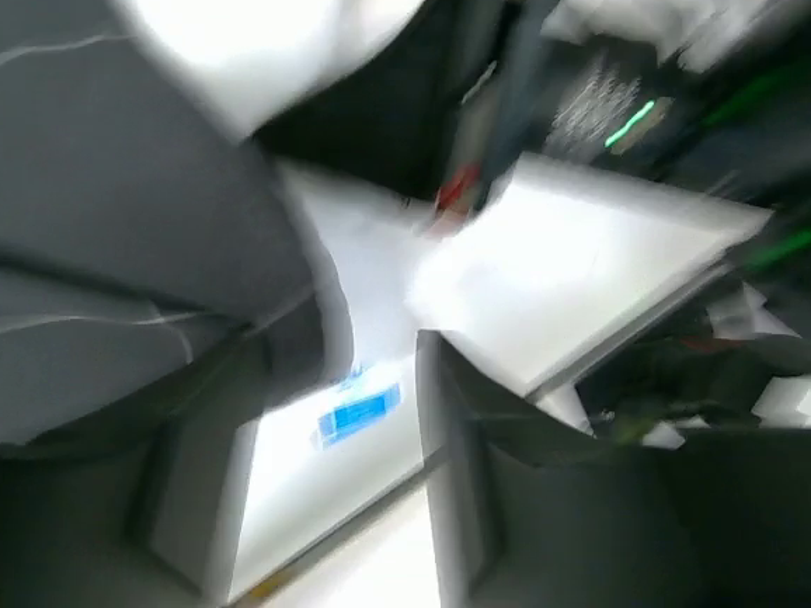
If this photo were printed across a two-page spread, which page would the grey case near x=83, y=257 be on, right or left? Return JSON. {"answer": "left"}
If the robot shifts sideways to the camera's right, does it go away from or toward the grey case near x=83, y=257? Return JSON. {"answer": "away from"}
